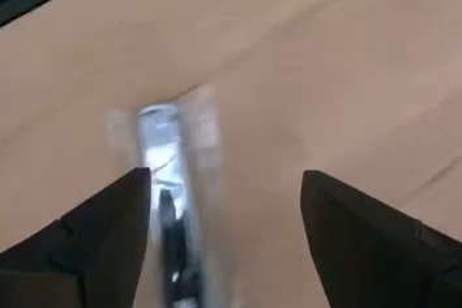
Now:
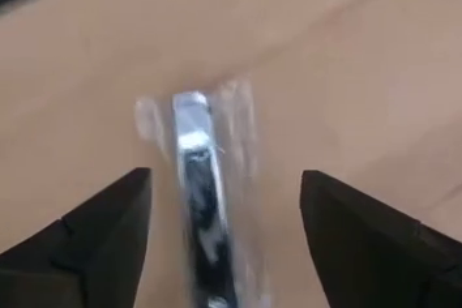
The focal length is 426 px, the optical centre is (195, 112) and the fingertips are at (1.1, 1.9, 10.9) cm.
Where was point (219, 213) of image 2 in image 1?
[187, 215]
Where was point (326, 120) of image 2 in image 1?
[290, 121]
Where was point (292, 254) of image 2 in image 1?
[262, 255]
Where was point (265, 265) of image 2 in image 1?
[236, 267]
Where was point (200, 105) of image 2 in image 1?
[166, 113]
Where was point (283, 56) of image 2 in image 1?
[246, 63]
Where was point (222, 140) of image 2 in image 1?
[189, 144]
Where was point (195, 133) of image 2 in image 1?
[161, 141]
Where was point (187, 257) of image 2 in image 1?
[158, 260]
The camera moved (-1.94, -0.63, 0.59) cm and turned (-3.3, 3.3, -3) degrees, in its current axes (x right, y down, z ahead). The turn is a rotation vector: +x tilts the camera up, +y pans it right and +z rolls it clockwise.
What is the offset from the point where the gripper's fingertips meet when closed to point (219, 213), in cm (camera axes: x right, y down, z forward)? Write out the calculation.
In image 1: (187, 215)
Lens distortion: small
Without the rotation = (187, 215) rotated by (3.3, -3.3, 3) degrees = (158, 188)
Shift in x = 158 − 219 = -61 px
Pixels from centre = 158 − 195 = -37 px
Depth = (focal length × move right − pixels from centre × move ahead) / shift = (426 × (-1.94) − (-37) × 0.59) / (-61) = (-826.44 − (-21.83)) / (-61) = -804.61 / (-61) = 13.2 cm
Right of the camera = (x − centre x) × depth / focal length = (219 − 195) × 13.2 / 426 = 0.7 cm
Down from the camera = (y − centre y) × depth / focal length = (213 − 112) × 13.2 / 426 = 3.1 cm
Offset = (right, down, depth) − fingertips = (0.7, 3.1, 13.2) − (1.1, 1.9, 10.9) = (-0.4, 1.2, 2.3) cm
Between the fingers? no
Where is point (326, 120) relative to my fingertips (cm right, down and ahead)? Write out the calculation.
In image 1: (290, 121)
Lens distortion: small
Without the rotation = (290, 121) rotated by (3.3, -3.3, 3) degrees = (265, 101)
Shift in x = 265 − 326 = -61 px
Pixels from centre = 265 − 195 = 70 px
Depth = (focal length × move right − pixels from centre × move ahead) / shift = (426 × (-1.94) − 70 × 0.59) / (-61) = (-826.44 − 41.3) / (-61) = -867.74 / (-61) = 14.2 cm
Right of the camera = (x − centre x) × depth / focal length = (326 − 195) × 14.2 / 426 = 4.4 cm
Down from the camera = (y − centre y) × depth / focal length = (120 − 112) × 14.2 / 426 = 0.3 cm
Offset = (right, down, depth) − fingertips = (4.4, 0.3, 14.2) − (1.1, 1.9, 10.9) = (3.3, -1.6, 3.3) cm
Between the fingers? no
